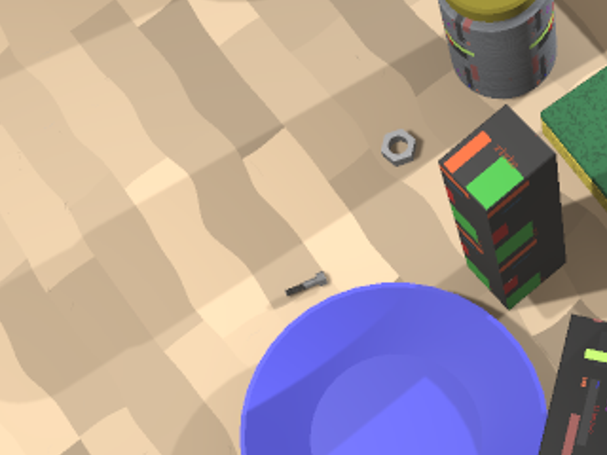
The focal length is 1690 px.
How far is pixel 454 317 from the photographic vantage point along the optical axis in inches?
39.50

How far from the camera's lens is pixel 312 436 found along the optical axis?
39.78 inches

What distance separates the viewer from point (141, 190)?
1.08 meters

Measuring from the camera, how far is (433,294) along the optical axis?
1.00 m

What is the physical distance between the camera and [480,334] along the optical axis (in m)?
1.00

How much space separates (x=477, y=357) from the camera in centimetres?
100.0

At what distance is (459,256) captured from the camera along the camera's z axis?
1034 mm
